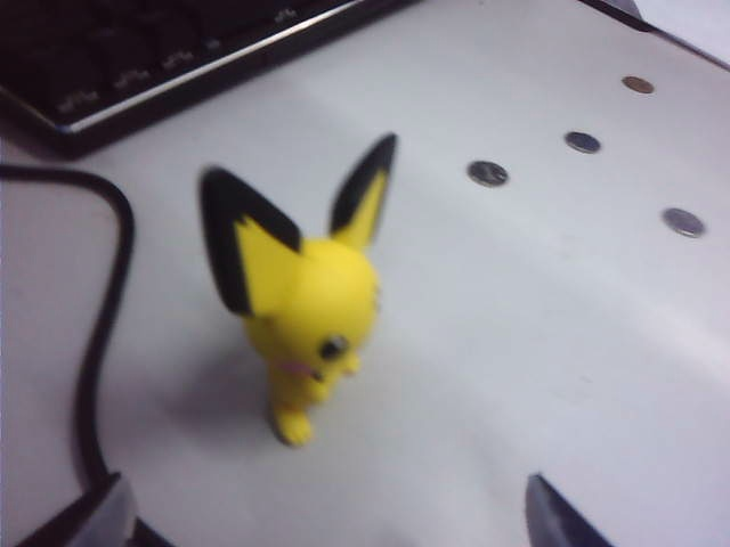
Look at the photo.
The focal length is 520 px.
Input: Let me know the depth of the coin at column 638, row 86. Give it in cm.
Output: 33.3 centimeters.
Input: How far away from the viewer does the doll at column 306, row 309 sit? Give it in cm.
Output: 10.3 centimeters.
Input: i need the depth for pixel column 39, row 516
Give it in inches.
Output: 4.3 inches.
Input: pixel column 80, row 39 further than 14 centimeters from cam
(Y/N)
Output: Y.
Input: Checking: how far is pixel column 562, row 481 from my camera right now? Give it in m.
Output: 0.137 meters.
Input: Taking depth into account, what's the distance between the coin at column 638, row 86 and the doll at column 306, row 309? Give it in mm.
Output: 320 millimeters.
